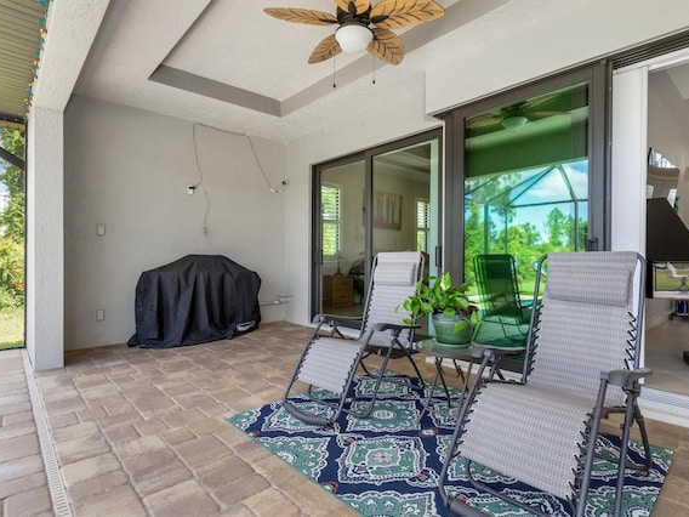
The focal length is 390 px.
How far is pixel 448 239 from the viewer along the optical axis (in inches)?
153

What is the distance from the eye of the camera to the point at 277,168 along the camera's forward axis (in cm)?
636

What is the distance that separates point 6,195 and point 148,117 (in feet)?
5.86

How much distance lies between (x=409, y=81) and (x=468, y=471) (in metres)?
3.74

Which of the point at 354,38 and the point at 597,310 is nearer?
the point at 597,310

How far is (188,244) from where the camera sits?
5.40 metres

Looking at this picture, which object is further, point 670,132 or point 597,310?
point 670,132

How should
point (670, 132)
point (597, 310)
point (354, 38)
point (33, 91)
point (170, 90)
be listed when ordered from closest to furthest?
point (597, 310), point (354, 38), point (33, 91), point (170, 90), point (670, 132)

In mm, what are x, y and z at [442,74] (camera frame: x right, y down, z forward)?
(966, -1812, 3802)

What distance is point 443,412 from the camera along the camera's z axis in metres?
2.69

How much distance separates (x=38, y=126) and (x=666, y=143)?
7.49m

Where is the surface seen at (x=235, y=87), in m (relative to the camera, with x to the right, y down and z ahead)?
(-1.31, -2.07, 4.77)

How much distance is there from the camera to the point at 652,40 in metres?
2.54

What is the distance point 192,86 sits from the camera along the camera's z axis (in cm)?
443

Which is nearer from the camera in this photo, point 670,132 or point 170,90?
point 170,90

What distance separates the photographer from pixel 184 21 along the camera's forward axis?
3.18 metres

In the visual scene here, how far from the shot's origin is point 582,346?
6.72 feet

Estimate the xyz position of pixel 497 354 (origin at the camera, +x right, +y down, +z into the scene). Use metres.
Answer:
(0.72, 0.45, 1.81)

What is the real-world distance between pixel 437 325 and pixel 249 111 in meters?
3.92

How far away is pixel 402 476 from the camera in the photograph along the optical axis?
6.26 feet

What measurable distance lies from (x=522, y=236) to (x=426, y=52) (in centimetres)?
190

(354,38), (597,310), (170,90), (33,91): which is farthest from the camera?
(170,90)

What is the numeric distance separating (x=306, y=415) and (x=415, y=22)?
2747mm
